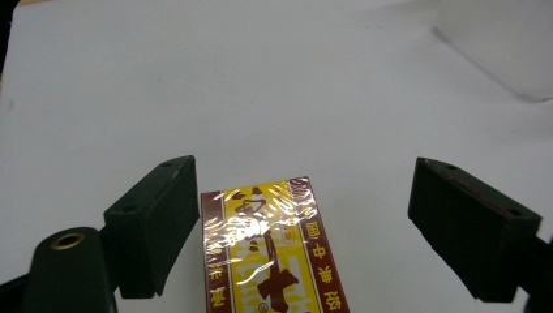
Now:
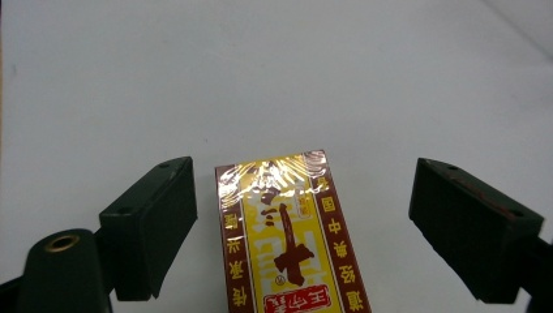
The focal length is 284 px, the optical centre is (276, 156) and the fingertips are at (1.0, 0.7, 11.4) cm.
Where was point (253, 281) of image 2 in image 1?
[235, 308]
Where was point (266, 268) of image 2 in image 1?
[249, 294]
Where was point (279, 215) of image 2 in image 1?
[263, 240]
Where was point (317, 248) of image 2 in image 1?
[302, 273]
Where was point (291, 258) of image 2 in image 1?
[275, 284]
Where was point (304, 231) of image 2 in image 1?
[288, 256]
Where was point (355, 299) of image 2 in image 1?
out of view
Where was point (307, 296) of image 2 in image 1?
out of view
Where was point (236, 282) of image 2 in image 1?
[217, 310]
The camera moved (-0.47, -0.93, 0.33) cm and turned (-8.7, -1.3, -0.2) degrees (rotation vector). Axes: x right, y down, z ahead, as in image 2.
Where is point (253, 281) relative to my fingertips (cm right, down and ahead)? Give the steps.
Match in image 1: (235, 308)
Lens distortion: small
Without the rotation = (235, 308) rotated by (8.7, 1.3, 0.2) degrees = (244, 256)
Shift in y = 256 - 281 = -25 px
Pixels from centre = 256 - 156 = 100 px
Depth = (focal length * move down - pixels from centre * move ahead) / shift = (284 * (-0.93) - 100 * 0.33) / (-25) = (-264.12 - 33) / (-25) = -297.12 / (-25) = 11.9 cm
Right of the camera = (x - centre x) * depth / focal length = (253 - 276) * 11.9 / 284 = -1.0 cm
Down from the camera = (y - centre y) * depth / focal length = (281 - 156) * 11.9 / 284 = 5.2 cm
Offset = (right, down, depth) - fingertips = (-1.0, 5.2, 11.9) - (1.0, 0.7, 11.4) = (-2.0, 4.5, 0.5) cm
Between the fingers? no
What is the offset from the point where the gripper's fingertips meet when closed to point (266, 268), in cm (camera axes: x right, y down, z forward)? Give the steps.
Match in image 1: (249, 294)
Lens distortion: small
Without the rotation = (249, 294) rotated by (8.7, 1.3, 0.2) degrees = (257, 244)
Shift in y = 244 - 268 = -24 px
Pixels from centre = 244 - 156 = 88 px
Depth = (focal length * move down - pixels from centre * move ahead) / shift = (284 * (-0.93) - 88 * 0.33) / (-24) = (-264.12 - 29.04) / (-24) = -293.16 / (-24) = 12.2 cm
Right of the camera = (x - centre x) * depth / focal length = (266 - 276) * 12.2 / 284 = -0.4 cm
Down from the camera = (y - centre y) * depth / focal length = (268 - 156) * 12.2 / 284 = 4.8 cm
Offset = (right, down, depth) - fingertips = (-0.4, 4.8, 12.2) - (1.0, 0.7, 11.4) = (-1.4, 4.1, 0.8) cm
Between the fingers? no
